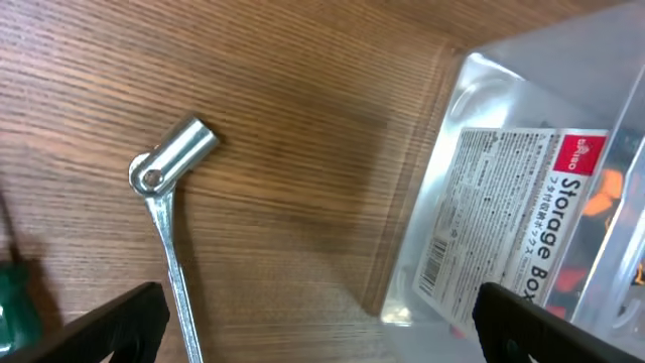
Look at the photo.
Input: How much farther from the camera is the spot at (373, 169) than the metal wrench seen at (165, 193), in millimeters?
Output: 44 millimetres
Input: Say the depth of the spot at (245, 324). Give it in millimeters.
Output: 159 millimetres
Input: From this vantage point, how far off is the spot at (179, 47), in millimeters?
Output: 125 millimetres
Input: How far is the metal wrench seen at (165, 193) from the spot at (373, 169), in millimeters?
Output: 96 millimetres
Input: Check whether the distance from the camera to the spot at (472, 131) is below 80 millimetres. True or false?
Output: False
